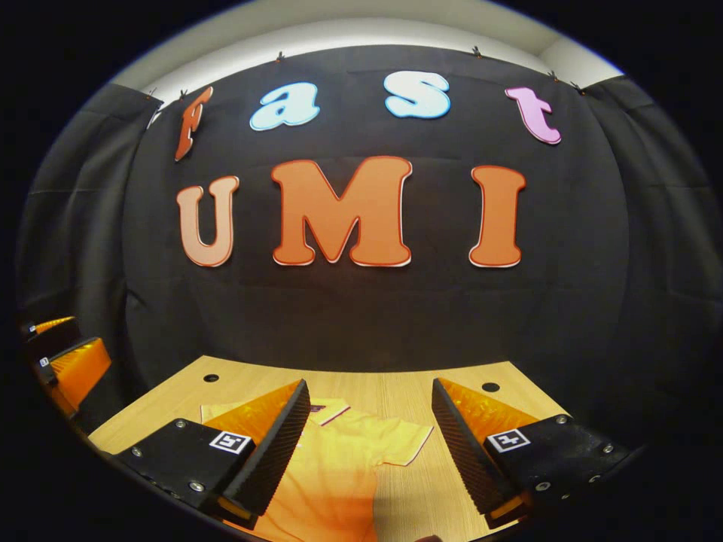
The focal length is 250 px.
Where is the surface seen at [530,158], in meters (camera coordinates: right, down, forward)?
(0.517, -0.401, 0.532)

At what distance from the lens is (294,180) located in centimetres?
58.5

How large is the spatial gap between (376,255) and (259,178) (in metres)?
0.41

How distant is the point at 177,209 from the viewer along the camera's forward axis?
23.39 inches

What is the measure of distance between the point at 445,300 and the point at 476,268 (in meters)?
0.13

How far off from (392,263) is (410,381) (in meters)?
0.38

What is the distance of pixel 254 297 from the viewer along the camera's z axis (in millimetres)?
655

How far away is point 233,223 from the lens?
2.033 feet

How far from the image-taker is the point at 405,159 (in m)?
0.56

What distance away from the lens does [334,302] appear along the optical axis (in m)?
0.64

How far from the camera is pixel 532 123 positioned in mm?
511

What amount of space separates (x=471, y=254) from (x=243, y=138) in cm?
77.5

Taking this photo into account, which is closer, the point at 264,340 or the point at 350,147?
the point at 350,147

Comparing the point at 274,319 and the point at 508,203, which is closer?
the point at 508,203

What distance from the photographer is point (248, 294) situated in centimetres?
65.5

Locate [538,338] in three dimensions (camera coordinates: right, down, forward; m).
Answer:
(0.595, 0.253, 0.622)

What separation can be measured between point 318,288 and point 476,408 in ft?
1.87

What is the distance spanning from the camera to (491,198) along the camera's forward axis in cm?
55.9

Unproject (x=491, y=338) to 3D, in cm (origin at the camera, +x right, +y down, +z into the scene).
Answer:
(39.5, 23.0, 63.3)

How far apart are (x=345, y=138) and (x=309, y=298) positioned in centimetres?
50.4
